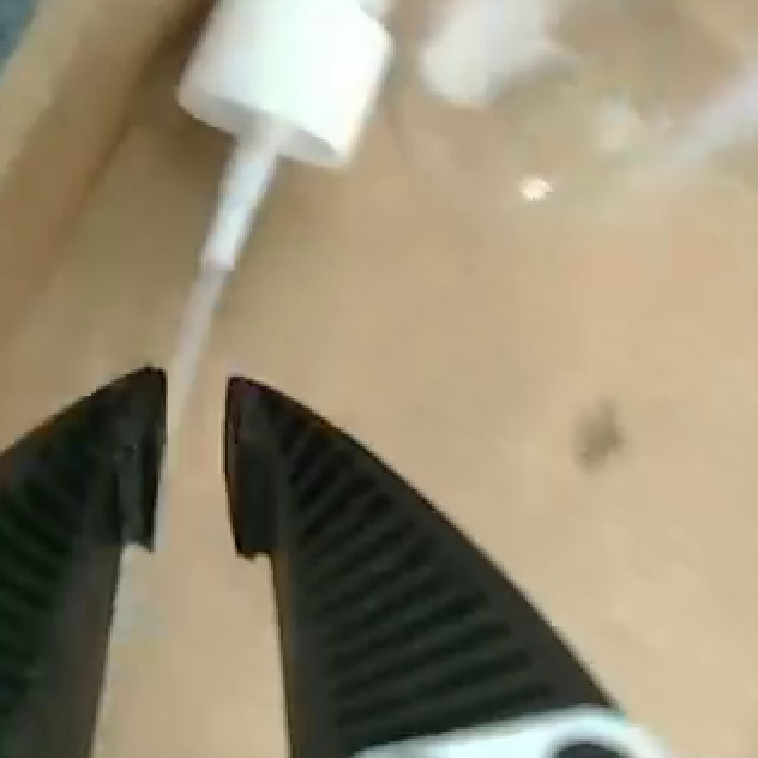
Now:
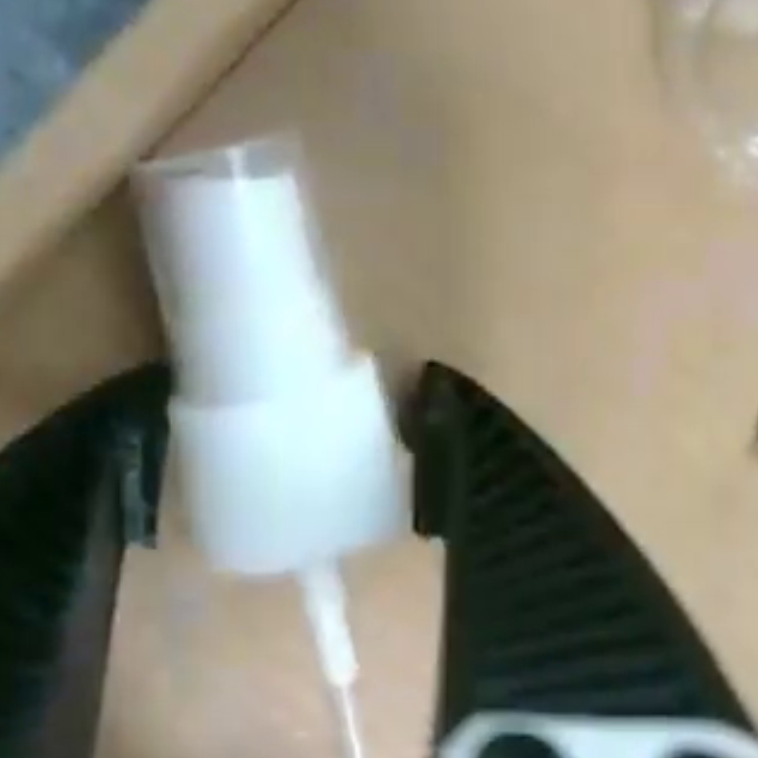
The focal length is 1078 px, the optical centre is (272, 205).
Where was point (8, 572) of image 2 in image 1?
on the gripper
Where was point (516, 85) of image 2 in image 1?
[304, 188]
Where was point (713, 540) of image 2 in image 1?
[563, 545]
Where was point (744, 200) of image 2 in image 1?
[517, 244]
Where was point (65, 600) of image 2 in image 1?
on the gripper
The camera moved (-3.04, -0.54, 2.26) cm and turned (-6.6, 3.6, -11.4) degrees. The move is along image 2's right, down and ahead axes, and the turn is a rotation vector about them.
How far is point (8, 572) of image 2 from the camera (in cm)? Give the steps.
Match in image 1: it moves with the camera, so can't triangulate
Depth by eye: about 9.2 cm
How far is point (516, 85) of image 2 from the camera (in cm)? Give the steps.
Match in image 1: (304, 188)
Lens distortion: small
With the camera's turn undone = (304, 188) rotated by (6.6, -3.6, 11.4) degrees = (252, 64)
Parallax in x = 252 - 516 = -264 px
Pixels from centre = 252 - 272 = -20 px
Depth = (focal length * move right - pixels from centre * move ahead) / parallax = (1078 * (-3.04) - (-20) * 2.26) / (-264) = (-3277.12 - (-45.2)) / (-264) = -3231.92 / (-264) = 12.2 cm
